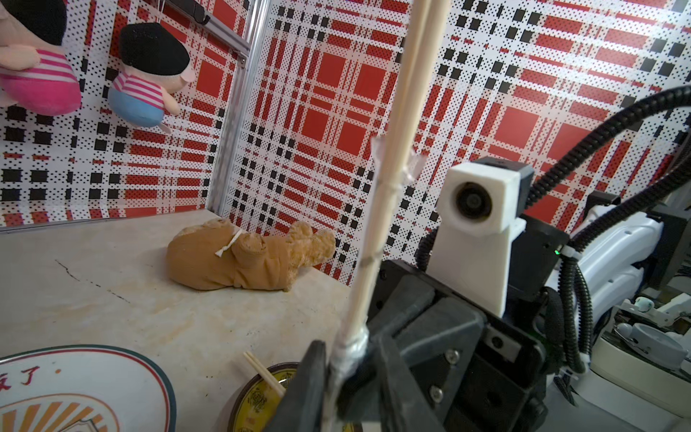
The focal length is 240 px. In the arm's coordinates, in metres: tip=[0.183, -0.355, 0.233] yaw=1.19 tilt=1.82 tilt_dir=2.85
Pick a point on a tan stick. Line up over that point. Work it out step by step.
Tan stick: pixel (253, 360)
Where the gripper would land: below the picture
Offset right in the picture ≈ -0.065 m
Offset up in the picture ≈ 0.188 m
Picture right, in the arm's axes = (cos(yaw), sin(yaw)) = (cos(1.19), sin(1.19)) = (0.372, 0.928)
Picture up, in the arm's axes = (-sin(yaw), cos(yaw)) = (-0.928, 0.372)
Move = offset right × picture right + offset up × picture up = -0.065 × (0.372, 0.928) + 0.188 × (-0.928, 0.372) = (-0.199, 0.010) m
New position = tip + move = (0.183, -0.355) + (-0.199, 0.010) = (-0.016, -0.345) m
Distance to move = √((-0.199)² + 0.010²) = 0.199 m
Lined up to begin with (within 0.02 m)? 0.199 ≥ 0.02, so no
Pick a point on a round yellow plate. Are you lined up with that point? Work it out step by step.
Round yellow plate: pixel (257, 401)
Where the gripper would land: below the picture
Offset right in the picture ≈ -0.042 m
Offset up in the picture ≈ 0.156 m
Picture right, in the arm's axes = (cos(yaw), sin(yaw)) = (cos(1.19), sin(1.19)) = (0.372, 0.928)
Picture up, in the arm's axes = (-sin(yaw), cos(yaw)) = (-0.928, 0.372)
Move = offset right × picture right + offset up × picture up = -0.042 × (0.372, 0.928) + 0.156 × (-0.928, 0.372) = (-0.160, 0.019) m
New position = tip + move = (0.183, -0.355) + (-0.160, 0.019) = (0.023, -0.336) m
Distance to move = √((-0.160)² + 0.019²) = 0.161 m
Lined up (within 0.02 m)? 0.161 ≥ 0.02, so no
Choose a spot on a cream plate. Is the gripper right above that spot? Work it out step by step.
Cream plate: pixel (75, 387)
Where the gripper would land: below the picture
Offset right in the picture ≈ -0.212 m
Offset up in the picture ≈ 0.117 m
Picture right, in the arm's axes = (cos(yaw), sin(yaw)) = (cos(1.19), sin(1.19)) = (0.372, 0.928)
Picture up, in the arm's axes = (-sin(yaw), cos(yaw)) = (-0.928, 0.372)
Move = offset right × picture right + offset up × picture up = -0.212 × (0.372, 0.928) + 0.117 × (-0.928, 0.372) = (-0.187, -0.153) m
New position = tip + move = (0.183, -0.355) + (-0.187, -0.153) = (-0.004, -0.508) m
Distance to move = √((-0.187)² + (-0.153)²) = 0.242 m
Lined up (within 0.02 m)? 0.242 ≥ 0.02, so no
